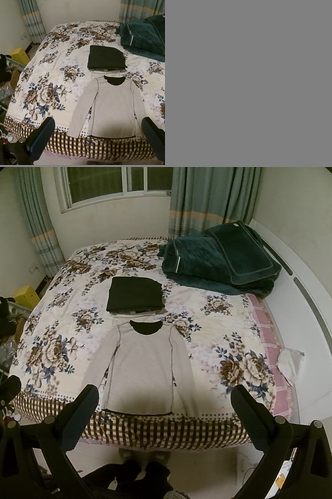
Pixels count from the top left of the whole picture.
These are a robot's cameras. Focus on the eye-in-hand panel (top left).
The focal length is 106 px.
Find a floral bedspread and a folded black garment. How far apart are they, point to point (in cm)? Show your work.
Floral bedspread: at (49, 80), depth ≈ 80.7 cm
Folded black garment: at (106, 59), depth ≈ 80.3 cm
Difference in the image plane ≈ 49.3 cm
Depth difference = 80.7 - 80.3 = 0.4 cm
Straight-line distance = √(difference in the image plane² + depth difference²) = √(49.3² + 0.4²) = 49.3 cm
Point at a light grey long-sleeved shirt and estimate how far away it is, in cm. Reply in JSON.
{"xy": [112, 107], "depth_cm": 66.9}
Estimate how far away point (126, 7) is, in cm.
119.2
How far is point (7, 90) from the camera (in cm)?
104.5
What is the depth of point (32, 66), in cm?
93.2
